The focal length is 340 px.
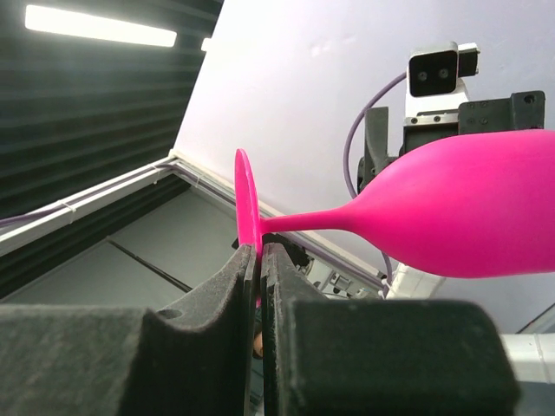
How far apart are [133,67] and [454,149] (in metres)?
2.617

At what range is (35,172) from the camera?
203.9cm

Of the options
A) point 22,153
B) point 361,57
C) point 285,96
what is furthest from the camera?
point 22,153

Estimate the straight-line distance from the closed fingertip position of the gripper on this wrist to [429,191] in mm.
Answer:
84

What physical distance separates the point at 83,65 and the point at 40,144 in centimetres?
52.3

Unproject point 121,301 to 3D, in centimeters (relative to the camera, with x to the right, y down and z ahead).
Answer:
(-137.2, 78.9, 297.4)

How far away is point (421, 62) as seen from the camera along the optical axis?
1.030 feet

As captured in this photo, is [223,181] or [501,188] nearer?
[501,188]

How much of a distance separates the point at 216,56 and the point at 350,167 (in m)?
0.387

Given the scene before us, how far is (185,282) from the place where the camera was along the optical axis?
342.2 centimetres

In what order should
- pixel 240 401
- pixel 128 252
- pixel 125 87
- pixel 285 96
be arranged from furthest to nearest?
pixel 128 252 → pixel 125 87 → pixel 285 96 → pixel 240 401

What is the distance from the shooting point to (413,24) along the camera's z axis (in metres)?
0.617

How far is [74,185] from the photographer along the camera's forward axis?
241.7 cm

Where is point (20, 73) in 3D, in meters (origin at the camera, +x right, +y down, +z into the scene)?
(-1.250, -0.670, 1.635)

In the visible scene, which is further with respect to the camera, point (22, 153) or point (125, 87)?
point (125, 87)

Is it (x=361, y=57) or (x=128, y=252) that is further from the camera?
(x=128, y=252)

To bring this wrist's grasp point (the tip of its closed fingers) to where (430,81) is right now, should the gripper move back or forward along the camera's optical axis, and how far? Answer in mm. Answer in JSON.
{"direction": "forward", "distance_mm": 173}

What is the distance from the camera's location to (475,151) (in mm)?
165

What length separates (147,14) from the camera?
2197mm

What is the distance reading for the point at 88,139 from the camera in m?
2.294

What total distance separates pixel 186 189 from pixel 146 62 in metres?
2.301

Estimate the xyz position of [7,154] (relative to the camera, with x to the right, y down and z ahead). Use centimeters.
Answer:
(-144.5, -30.2, 179.9)

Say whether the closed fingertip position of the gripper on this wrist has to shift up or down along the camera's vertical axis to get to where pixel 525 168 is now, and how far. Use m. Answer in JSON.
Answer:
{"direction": "up", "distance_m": 0.036}

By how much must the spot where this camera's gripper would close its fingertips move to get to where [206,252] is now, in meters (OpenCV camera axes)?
(-0.800, 0.451, 3.716)

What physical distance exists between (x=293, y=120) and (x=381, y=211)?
0.621 m

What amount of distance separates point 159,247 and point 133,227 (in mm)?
375

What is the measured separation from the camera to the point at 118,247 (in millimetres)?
3382
